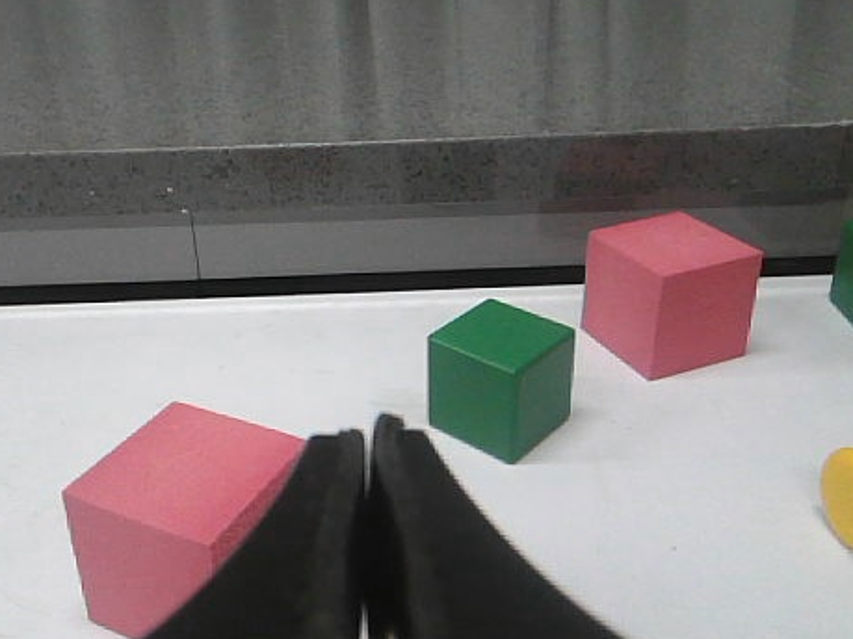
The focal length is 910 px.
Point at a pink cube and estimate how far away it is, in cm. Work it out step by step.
Pixel: (188, 509)
Edge pixels: (82, 588), (248, 421)
Apparent size = sqrt((248 - 82)^2 + (588 - 421)^2) = 235 px
Physical size ≈ 8.1 cm
Distance = focal length * physical size / apparent size = 910 * 8.1 / 235 = 31.4 cm
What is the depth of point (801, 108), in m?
0.551
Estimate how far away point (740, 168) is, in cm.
52.3
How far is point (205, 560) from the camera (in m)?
0.285
